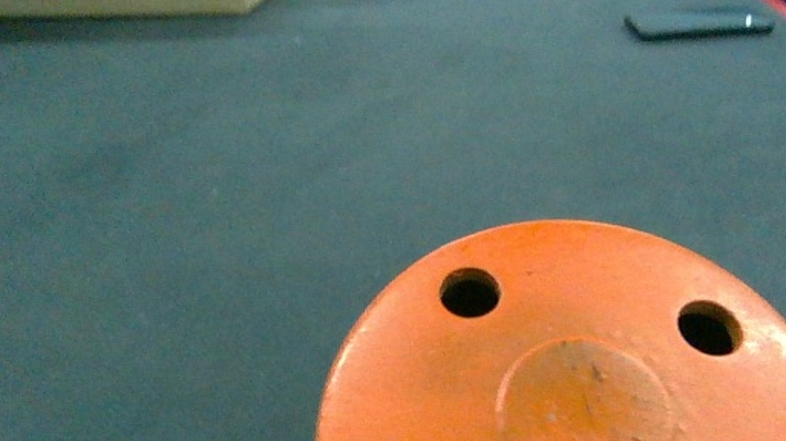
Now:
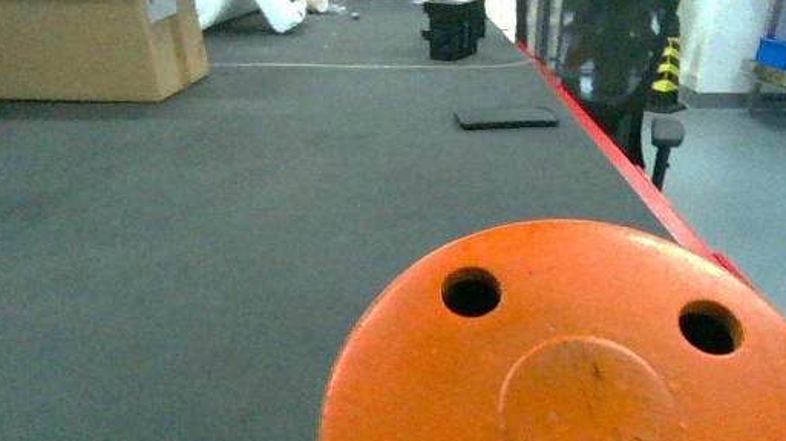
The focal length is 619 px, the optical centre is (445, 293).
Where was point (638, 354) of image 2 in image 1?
moved
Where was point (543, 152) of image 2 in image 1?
[768, 72]
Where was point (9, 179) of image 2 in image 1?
[76, 126]
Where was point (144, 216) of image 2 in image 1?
[251, 180]
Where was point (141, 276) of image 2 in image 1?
[262, 284]
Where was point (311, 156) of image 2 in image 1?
[452, 85]
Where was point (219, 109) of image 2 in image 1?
[319, 21]
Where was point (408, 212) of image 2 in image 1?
[615, 170]
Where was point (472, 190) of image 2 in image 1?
[694, 134]
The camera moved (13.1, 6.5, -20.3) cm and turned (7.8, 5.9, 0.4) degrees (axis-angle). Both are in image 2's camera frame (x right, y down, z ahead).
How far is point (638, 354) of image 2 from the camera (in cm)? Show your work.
Match in image 1: it moved, so can't triangulate
Depth ≈ 7.5 cm
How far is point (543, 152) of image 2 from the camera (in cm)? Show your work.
Match in image 1: (768, 72)
Lens distortion: small
With the camera's turn undone = (768, 72) rotated by (-7.8, -5.9, -0.4) degrees = (680, 169)
Shift in x = 680 − 543 = 137 px
Pixels from centre = 680 − 445 = 235 px
Depth = (focal length × move right − pixels from centre × move ahead) ÷ shift = (619 × 13.1 − 235 × (-20.3)) ÷ 137 = (8108.9 − (-4770.5)) ÷ 137 = 12879.4 ÷ 137 = 94.0 cm
